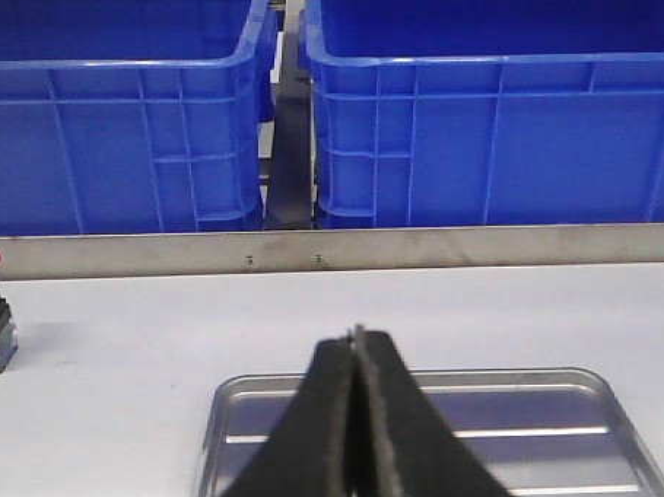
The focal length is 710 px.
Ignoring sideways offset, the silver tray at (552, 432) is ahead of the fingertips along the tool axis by 9.1 inches.
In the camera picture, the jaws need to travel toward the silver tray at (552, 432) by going down.
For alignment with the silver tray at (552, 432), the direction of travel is right.
